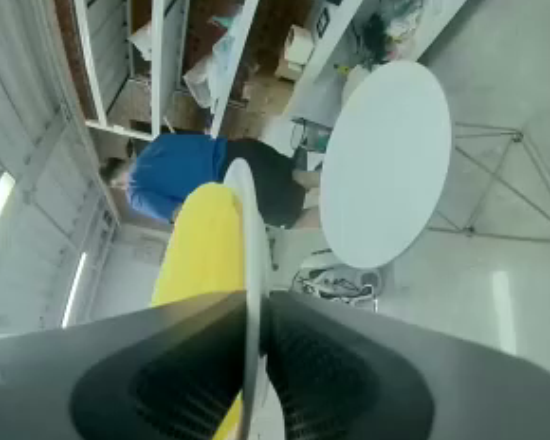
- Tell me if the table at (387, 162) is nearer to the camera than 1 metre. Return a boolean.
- true
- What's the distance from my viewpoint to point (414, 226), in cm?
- approximately 49.7 centimetres
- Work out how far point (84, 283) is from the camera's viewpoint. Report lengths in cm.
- approximately 477.6 centimetres
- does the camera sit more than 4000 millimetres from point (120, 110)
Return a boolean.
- false
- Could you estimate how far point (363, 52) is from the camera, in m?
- approximately 1.537 metres
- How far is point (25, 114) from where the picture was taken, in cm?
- approximately 210.9 centimetres
